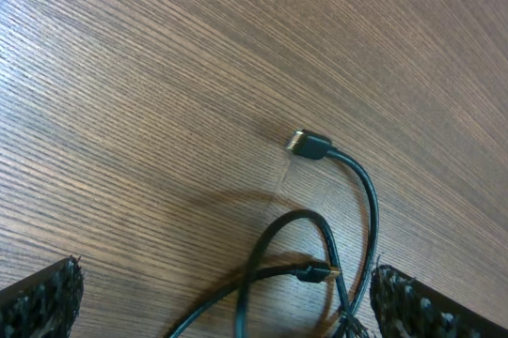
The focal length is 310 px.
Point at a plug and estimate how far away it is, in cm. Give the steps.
Pixel: (309, 145)
Edge pixels: (290, 138), (328, 151)
Apparent size = √((328 - 290)² + (151 - 138)²) = 40 px
Real size ≈ 2.6 cm
Distance from the camera = focal length × real size / apparent size = 310 × 2.6 / 40 = 20.1 cm
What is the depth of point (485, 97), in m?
0.276
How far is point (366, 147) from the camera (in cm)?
22.1
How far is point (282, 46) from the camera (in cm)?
18.6
